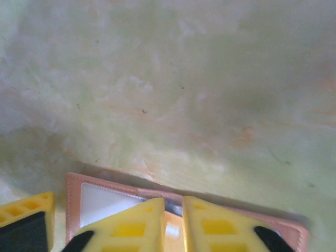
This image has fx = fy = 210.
- How far does the hand need to go straight ahead to be even with the orange card at pixel column 172, row 231 (millimetres)? Roughly is fine.
- 25 mm
- Should the gripper go up or down in the onboard camera view so it's aimed squarely at the orange card at pixel column 172, row 231?
- Down
